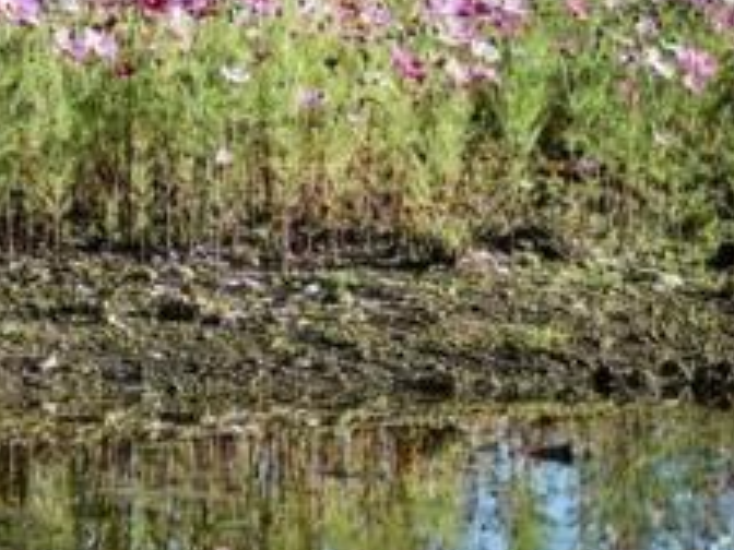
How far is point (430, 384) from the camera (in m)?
7.281
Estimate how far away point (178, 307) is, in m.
7.924
